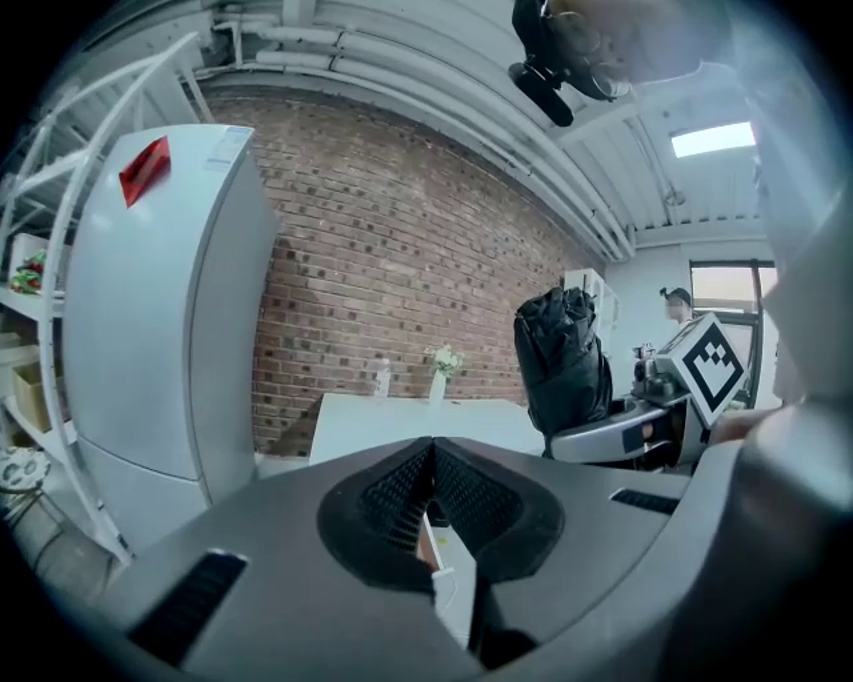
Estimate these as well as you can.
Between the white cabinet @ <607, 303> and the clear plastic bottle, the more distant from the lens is the white cabinet.
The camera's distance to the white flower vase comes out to 103.0 centimeters.
